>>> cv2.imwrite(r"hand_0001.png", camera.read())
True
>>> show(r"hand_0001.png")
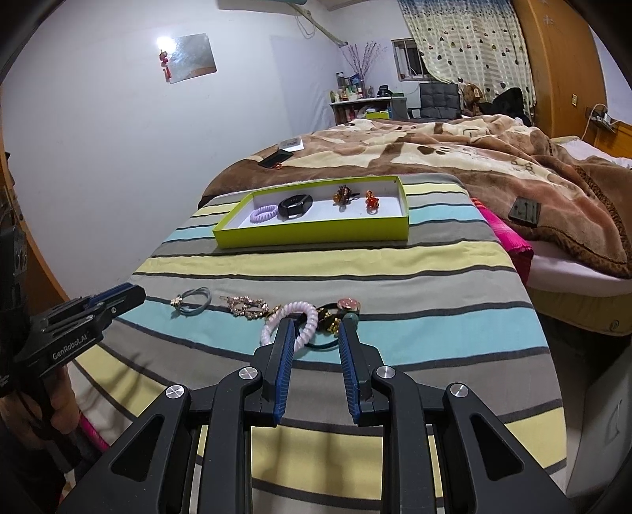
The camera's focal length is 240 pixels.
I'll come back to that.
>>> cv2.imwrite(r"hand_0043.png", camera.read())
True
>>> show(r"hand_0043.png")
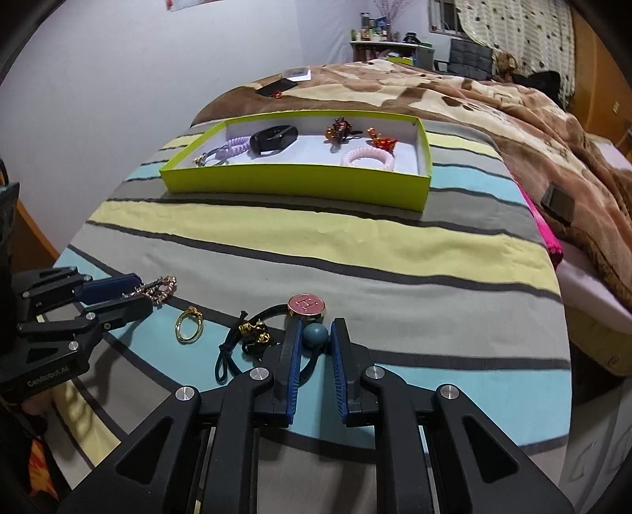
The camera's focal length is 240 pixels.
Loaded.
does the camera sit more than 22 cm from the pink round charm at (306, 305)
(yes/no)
no
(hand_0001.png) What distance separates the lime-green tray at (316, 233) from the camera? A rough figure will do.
30 cm
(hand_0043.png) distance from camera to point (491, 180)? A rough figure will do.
19 cm
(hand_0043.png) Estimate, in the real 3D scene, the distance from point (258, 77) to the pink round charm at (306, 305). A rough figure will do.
191 cm
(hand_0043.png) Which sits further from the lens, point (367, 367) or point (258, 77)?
point (258, 77)
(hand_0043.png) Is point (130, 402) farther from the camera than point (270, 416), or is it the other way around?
point (130, 402)
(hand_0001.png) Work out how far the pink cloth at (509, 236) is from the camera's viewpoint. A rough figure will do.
35 cm
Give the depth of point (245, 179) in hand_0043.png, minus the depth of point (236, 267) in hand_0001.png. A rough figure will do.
-11 cm
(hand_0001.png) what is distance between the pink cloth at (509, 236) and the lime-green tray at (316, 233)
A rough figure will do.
37 cm
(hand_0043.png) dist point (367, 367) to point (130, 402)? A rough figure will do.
15 cm
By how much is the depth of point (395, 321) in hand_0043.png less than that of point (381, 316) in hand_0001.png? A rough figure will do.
8 cm
